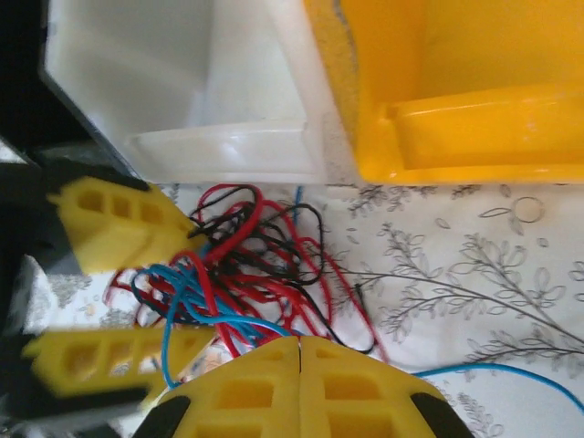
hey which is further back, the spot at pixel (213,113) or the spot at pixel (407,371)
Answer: My answer is the spot at pixel (213,113).
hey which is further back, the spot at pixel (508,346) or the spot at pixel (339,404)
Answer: My answer is the spot at pixel (508,346).
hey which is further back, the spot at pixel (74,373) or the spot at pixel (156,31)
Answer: My answer is the spot at pixel (156,31).
